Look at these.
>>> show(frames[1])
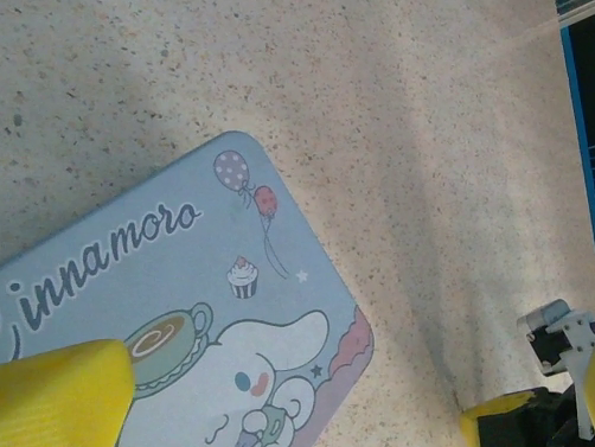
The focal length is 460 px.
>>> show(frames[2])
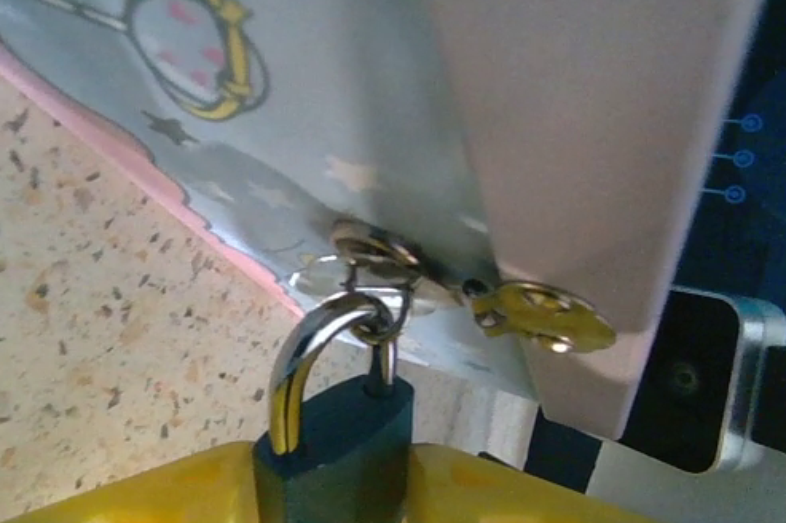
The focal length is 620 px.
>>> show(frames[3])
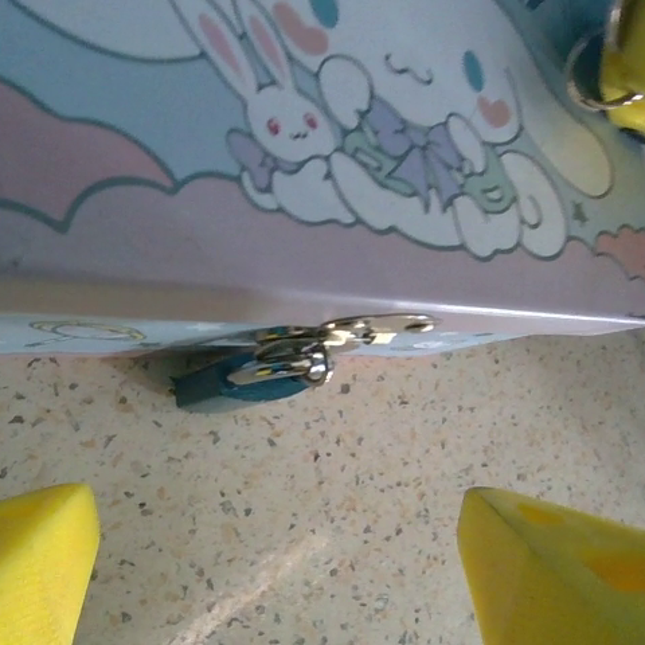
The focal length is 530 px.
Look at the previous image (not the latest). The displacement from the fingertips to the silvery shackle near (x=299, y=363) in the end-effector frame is 0.2 inches to the left, 0.9 inches up and 0.1 inches back.
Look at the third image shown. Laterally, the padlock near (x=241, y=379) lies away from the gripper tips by 0.3 inches to the left.
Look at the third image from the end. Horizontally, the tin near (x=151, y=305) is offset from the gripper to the left.
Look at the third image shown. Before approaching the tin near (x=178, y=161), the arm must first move 0.5 inches to the left and 2.4 inches up.
